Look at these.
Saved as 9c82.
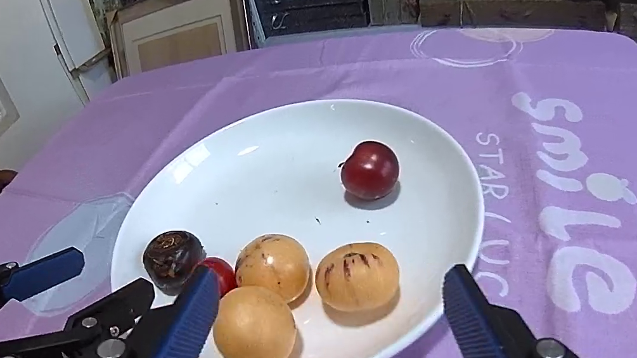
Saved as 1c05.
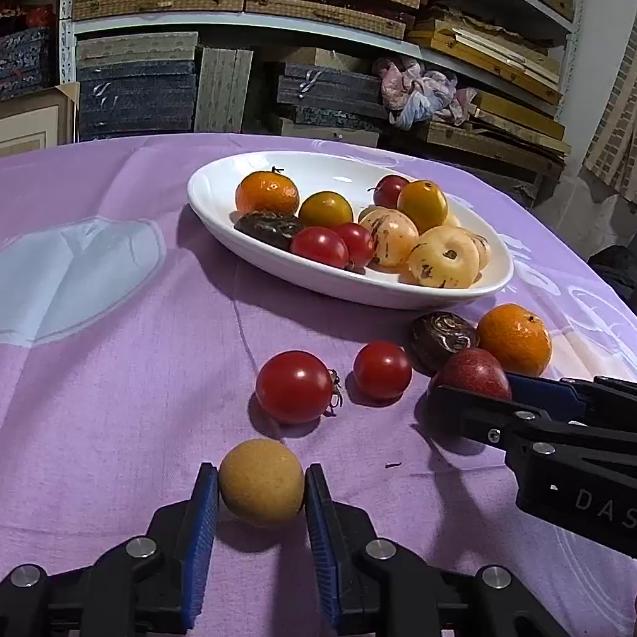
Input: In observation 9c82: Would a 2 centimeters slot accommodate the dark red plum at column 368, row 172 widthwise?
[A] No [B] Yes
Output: [A] No
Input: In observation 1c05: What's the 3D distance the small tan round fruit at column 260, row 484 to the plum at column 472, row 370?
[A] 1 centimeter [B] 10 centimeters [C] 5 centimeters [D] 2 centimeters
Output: [B] 10 centimeters
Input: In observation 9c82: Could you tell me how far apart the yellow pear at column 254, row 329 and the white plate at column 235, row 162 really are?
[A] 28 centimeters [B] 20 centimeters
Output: [B] 20 centimeters
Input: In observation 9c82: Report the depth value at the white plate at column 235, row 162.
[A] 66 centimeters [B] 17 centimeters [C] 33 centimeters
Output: [C] 33 centimeters
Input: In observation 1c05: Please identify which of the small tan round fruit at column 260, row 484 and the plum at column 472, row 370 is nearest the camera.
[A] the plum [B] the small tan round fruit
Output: [B] the small tan round fruit
